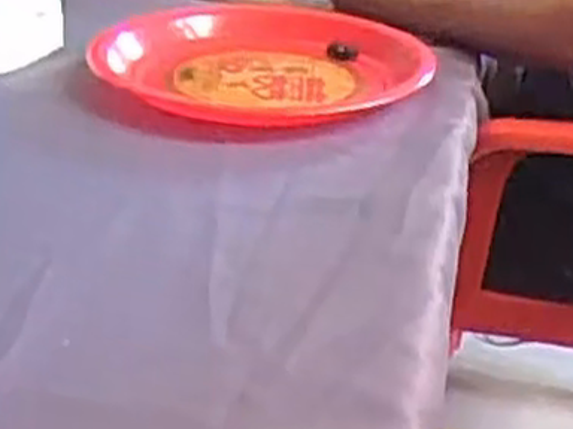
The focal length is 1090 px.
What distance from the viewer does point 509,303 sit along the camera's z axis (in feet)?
3.23

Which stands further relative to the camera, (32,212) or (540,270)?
(540,270)

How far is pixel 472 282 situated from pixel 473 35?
21.8cm

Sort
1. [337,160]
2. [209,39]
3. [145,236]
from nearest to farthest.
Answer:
1. [145,236]
2. [337,160]
3. [209,39]

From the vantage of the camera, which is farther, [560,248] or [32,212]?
[560,248]

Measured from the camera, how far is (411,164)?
0.71 meters

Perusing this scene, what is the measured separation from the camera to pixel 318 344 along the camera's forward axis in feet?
1.70

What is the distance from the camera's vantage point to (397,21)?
3.087 ft

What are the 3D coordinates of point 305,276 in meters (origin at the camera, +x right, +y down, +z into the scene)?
(0.010, 0.032, 0.572)

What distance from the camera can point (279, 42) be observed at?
0.93 meters

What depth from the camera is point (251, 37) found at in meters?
0.93

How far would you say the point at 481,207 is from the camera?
91.2 centimetres

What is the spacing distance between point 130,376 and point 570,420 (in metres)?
1.02

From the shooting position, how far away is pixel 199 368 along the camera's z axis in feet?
1.62

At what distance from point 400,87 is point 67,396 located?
1.320 feet

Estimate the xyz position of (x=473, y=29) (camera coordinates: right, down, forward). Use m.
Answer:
(0.161, -0.160, 0.937)

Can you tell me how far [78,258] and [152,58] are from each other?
0.31 metres

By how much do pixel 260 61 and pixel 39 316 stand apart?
41.8cm

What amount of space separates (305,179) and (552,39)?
12.31 inches

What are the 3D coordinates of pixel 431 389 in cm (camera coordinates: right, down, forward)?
(6.5, 7.9, 48.9)

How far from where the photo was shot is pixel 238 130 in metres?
0.75

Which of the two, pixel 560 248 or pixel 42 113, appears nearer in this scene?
pixel 42 113

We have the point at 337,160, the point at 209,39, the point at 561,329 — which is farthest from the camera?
the point at 561,329
